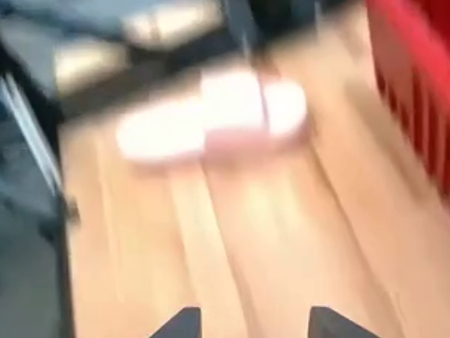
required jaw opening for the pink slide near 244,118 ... 10.4 cm.
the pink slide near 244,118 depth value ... 56.3 cm.
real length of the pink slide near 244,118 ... 25.2 cm.
